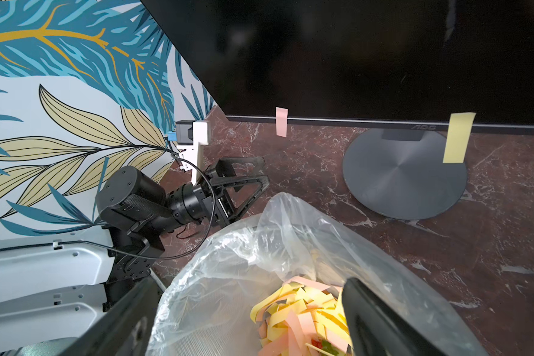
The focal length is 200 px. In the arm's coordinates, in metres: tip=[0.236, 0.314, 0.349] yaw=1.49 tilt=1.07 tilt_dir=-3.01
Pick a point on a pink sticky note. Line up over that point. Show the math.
Pink sticky note: pixel (281, 111)
Going straight down, the gripper lands at: (313, 305)
Offset right in the picture ~ 0.004 m
Offset up in the picture ~ 0.246 m
Picture right, in the arm's axes = (cos(yaw), sin(yaw)) = (cos(1.49), sin(1.49)) = (0.081, 0.997)
Picture up, in the arm's axes = (-sin(yaw), cos(yaw)) = (-0.997, 0.081)
Move = offset right * picture right + offset up * picture up = 0.004 * (0.081, 0.997) + 0.246 * (-0.997, 0.081) = (-0.245, 0.024) m
Target = tip + move = (0.236, 0.314) + (-0.245, 0.024) = (-0.009, 0.338) m
Length of the move = sqrt((-0.245)**2 + 0.024**2) = 0.246 m
Lined up already (within 0.02 m)? 0.246 >= 0.02, so no
